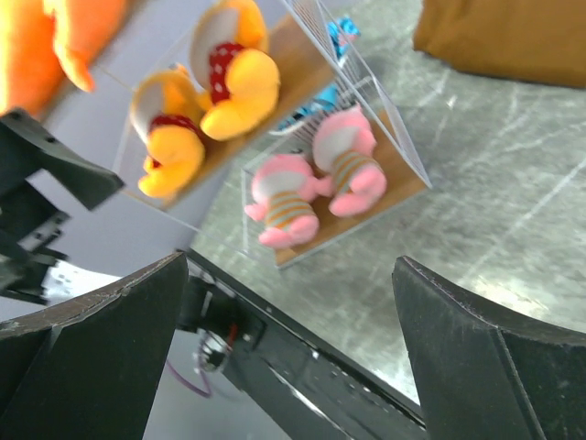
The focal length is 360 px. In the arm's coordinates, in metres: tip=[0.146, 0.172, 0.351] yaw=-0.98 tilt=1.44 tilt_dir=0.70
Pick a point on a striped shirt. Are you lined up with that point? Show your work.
Striped shirt: at (287, 206)
Where the gripper would land, going straight down: (500, 362)
Offset right in the picture ≈ -0.241 m
Offset up in the picture ≈ 0.252 m
Picture right, in the arm's axes = (cos(yaw), sin(yaw)) = (cos(-0.98), sin(-0.98)) = (0.557, -0.830)
Picture up, in the arm's axes = (-sin(yaw), cos(yaw)) = (0.830, 0.557)
Move = offset right × picture right + offset up × picture up = -0.241 × (0.557, -0.830) + 0.252 × (0.830, 0.557) = (0.075, 0.340) m
Goal = tip + move = (0.146, 0.172) + (0.075, 0.340) = (0.221, 0.512) m
Distance to move = √(0.075² + 0.340²) = 0.348 m
Lined up (within 0.02 m)? 0.348 ≥ 0.02, so no
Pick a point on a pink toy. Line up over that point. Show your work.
Pink toy: at (344, 142)
Where the gripper would land, going straight down: (500, 362)
Offset right in the picture ≈ -0.121 m
Offset up in the picture ≈ 0.316 m
Picture right, in the arm's axes = (cos(yaw), sin(yaw)) = (cos(-0.98), sin(-0.98)) = (0.557, -0.830)
Picture up, in the arm's axes = (-sin(yaw), cos(yaw)) = (0.830, 0.557)
Move = offset right × picture right + offset up × picture up = -0.121 × (0.557, -0.830) + 0.316 × (0.830, 0.557) = (0.195, 0.276) m
Goal = tip + move = (0.146, 0.172) + (0.195, 0.276) = (0.341, 0.448) m
Distance to move = √(0.195² + 0.276²) = 0.338 m
Lined up to begin with (within 0.02 m)? 0.338 ≥ 0.02, so no
